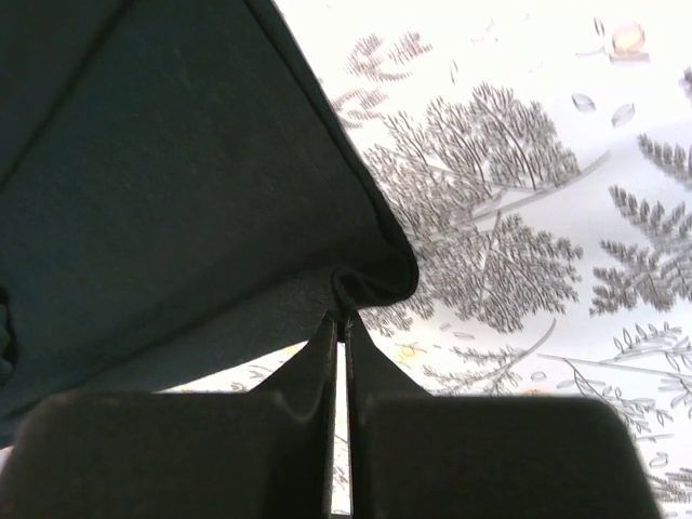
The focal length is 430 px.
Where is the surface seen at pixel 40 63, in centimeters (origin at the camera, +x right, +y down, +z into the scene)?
(-14.9, -9.8, 20.5)

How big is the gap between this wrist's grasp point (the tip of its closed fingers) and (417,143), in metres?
0.07

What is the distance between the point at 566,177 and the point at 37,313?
1.311ft

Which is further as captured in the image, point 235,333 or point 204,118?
point 235,333

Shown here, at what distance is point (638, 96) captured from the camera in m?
0.13

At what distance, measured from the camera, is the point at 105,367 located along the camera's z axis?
0.35m

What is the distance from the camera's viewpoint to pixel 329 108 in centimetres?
16.5

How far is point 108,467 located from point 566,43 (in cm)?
15.0

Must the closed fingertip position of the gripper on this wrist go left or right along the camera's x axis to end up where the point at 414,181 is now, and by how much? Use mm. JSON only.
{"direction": "right", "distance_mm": 28}

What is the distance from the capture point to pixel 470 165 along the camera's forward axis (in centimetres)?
15.7

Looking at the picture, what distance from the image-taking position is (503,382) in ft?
0.68

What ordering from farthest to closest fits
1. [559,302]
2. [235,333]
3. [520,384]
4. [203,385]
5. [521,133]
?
[203,385] > [235,333] > [520,384] > [559,302] > [521,133]

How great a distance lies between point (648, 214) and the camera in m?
0.14

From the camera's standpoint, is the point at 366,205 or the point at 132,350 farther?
the point at 132,350

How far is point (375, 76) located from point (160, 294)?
0.649 ft

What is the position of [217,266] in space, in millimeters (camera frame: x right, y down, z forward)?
(-72, 1, 237)

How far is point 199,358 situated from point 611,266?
0.24 metres

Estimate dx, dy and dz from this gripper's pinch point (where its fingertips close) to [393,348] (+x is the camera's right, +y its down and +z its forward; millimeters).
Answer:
(26, 25, 75)

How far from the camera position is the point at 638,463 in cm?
3.2

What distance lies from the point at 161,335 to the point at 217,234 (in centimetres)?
11.4

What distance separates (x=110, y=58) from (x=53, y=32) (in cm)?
3.0

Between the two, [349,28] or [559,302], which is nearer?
[349,28]

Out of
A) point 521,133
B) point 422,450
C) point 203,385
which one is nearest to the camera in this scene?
point 422,450

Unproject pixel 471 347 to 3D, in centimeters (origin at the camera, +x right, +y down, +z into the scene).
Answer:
(6.0, 4.0, 20.3)

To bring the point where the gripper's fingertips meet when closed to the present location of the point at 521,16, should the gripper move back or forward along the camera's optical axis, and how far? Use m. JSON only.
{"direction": "back", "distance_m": 0.023}

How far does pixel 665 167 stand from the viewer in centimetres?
13.3

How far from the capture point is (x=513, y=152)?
0.15 metres
